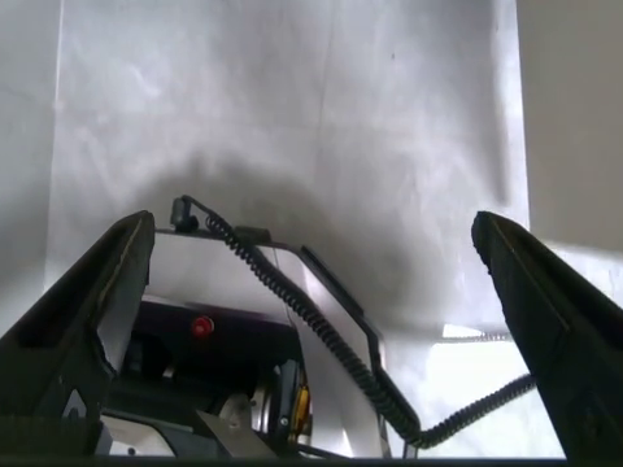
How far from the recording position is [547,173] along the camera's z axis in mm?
498

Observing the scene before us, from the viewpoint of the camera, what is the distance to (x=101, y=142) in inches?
32.99

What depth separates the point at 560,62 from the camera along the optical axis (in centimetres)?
45.5

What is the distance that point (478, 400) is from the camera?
2.499 feet

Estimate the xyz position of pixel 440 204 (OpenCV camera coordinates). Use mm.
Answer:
(220, -50, 741)

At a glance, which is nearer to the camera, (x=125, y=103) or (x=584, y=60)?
(x=584, y=60)

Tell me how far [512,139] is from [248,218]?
1.549 ft

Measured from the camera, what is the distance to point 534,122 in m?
0.526

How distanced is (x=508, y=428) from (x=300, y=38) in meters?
0.762

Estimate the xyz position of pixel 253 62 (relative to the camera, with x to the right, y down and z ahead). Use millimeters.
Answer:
(-107, -314, 773)

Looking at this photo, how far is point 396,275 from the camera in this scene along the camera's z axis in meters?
0.765

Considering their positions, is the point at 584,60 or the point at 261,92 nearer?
the point at 584,60

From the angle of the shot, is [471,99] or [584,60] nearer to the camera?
[584,60]

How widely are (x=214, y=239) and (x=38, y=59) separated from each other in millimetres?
566

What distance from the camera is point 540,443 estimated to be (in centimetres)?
71.9

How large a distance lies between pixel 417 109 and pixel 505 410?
0.526 metres

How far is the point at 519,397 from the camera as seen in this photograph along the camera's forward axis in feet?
2.332

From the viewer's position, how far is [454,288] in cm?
75.1

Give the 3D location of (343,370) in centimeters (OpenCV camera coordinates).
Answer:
(3.9, 17.2, 53.7)

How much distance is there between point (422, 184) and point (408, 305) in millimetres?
214

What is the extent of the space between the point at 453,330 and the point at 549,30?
484 mm
